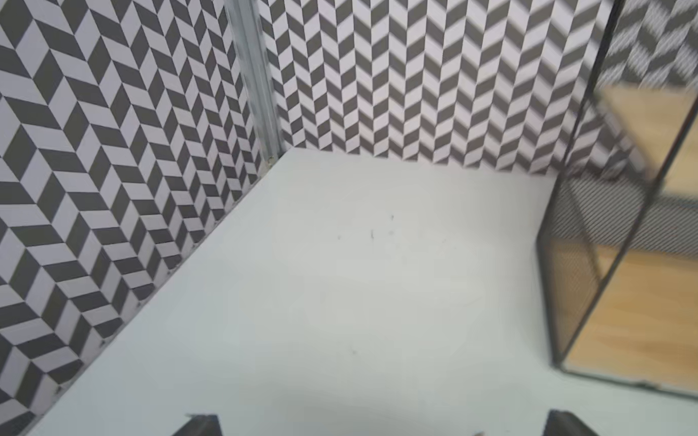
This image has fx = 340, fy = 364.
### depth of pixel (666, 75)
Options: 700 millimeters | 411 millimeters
411 millimeters

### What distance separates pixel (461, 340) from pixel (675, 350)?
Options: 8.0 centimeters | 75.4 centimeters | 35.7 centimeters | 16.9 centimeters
16.9 centimeters

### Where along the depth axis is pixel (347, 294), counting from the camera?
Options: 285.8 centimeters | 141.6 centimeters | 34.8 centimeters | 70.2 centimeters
34.8 centimeters

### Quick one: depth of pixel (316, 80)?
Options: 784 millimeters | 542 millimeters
542 millimeters

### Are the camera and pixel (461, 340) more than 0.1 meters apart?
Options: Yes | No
Yes

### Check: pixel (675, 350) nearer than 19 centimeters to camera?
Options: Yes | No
No

